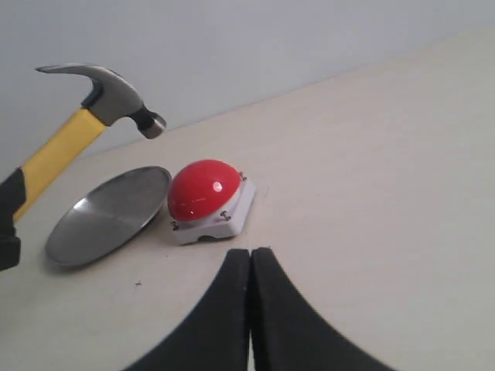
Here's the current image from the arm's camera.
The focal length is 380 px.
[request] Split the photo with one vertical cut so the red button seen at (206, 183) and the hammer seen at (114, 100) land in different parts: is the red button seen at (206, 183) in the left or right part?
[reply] right
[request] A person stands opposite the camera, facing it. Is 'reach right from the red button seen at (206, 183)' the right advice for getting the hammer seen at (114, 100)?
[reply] yes
